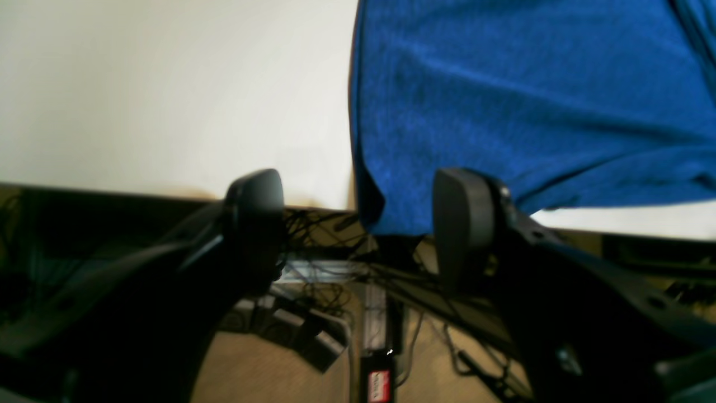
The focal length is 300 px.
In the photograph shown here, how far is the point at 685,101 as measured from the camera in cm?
23.7

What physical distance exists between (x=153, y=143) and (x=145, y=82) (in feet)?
0.095

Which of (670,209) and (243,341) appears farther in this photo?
(243,341)

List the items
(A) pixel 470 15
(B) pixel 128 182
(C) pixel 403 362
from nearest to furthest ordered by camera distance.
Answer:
(B) pixel 128 182
(A) pixel 470 15
(C) pixel 403 362

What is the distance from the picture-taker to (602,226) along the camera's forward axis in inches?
8.54

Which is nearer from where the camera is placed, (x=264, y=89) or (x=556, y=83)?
(x=264, y=89)

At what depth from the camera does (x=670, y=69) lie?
9.50 inches

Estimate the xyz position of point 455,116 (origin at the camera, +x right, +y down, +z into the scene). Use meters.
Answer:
(0.056, -0.053, 0.183)

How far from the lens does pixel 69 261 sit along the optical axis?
62.9cm

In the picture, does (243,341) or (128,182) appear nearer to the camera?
(128,182)

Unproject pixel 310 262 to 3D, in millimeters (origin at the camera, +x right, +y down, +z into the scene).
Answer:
(-137, 151, 799)

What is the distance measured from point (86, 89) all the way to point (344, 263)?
0.731 m

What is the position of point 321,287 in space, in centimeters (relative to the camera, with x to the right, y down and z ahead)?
(-11.5, 23.1, 84.4)

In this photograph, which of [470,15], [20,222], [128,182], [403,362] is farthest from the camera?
[403,362]

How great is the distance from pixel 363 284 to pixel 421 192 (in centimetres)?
72.9

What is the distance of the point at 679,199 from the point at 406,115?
223 millimetres

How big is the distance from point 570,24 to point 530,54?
0.050m

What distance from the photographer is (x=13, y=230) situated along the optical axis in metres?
0.609

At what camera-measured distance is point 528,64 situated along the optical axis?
204 mm

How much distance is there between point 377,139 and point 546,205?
0.119m

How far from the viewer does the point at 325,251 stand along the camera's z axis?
821mm

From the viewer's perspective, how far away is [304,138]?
0.156 m

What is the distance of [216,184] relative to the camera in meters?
0.142
